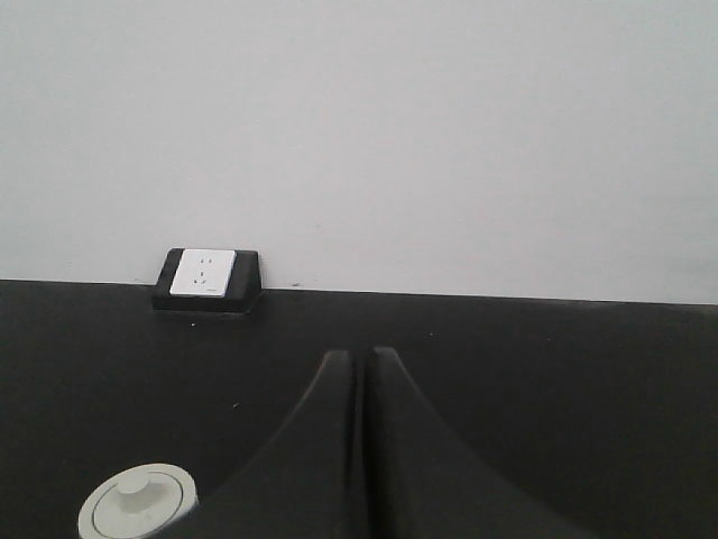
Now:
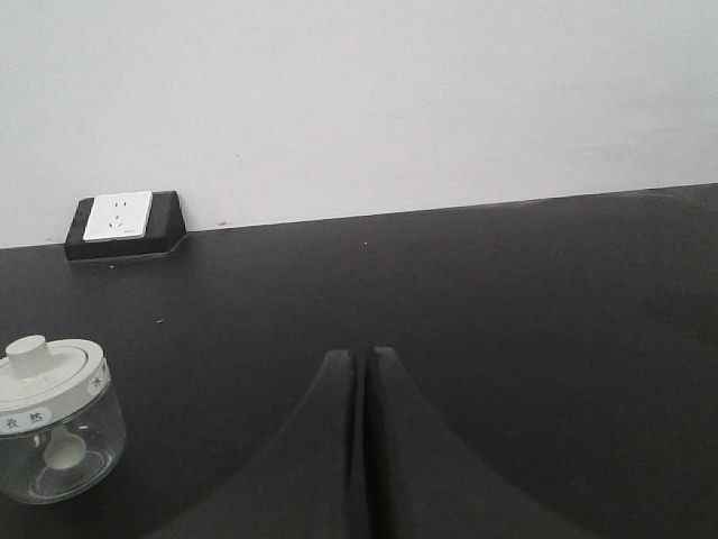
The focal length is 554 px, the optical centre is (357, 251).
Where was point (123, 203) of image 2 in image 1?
[209, 260]
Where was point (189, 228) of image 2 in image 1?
[264, 286]
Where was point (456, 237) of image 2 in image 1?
[522, 341]
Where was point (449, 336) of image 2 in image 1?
[509, 479]
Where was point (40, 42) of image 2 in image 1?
[152, 107]
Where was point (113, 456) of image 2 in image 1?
out of view
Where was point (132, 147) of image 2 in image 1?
[223, 208]
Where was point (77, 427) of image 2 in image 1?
out of view
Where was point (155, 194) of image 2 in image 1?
[238, 253]
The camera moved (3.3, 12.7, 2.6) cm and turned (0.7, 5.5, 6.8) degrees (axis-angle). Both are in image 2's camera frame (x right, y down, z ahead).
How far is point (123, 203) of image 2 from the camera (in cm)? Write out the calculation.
Match in image 1: (209, 260)
Lens distortion: small
Corrected for the turn = (209, 260) rotated by (-0.7, -5.5, -6.8) degrees = (153, 288)
Disparity in y = 288 - 203 = 85 px
Pixels from centre = 288 - 251 = 37 px
Depth = (focal length * move down - pixels from centre * move ahead) / disparity = (554 * 12.7 - 37 * 2.6) / 85 = (7035.8 - 96.2) / 85 = 6939.6 / 85 = 81.6 cm
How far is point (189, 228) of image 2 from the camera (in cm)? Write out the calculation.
Match in image 1: (264, 286)
Lens distortion: small
Corrected for the turn = (264, 286) rotated by (-0.7, -5.5, -6.8) degrees = (214, 308)
Disparity in y = 308 - 228 = 80 px
Pixels from centre = 308 - 251 = 57 px
Depth = (focal length * move down - pixels from centre * move ahead) / disparity = (554 * 12.7 - 57 * 2.6) / 80 = (7035.8 - 148.2) / 80 = 6887.6 / 80 = 86.1 cm
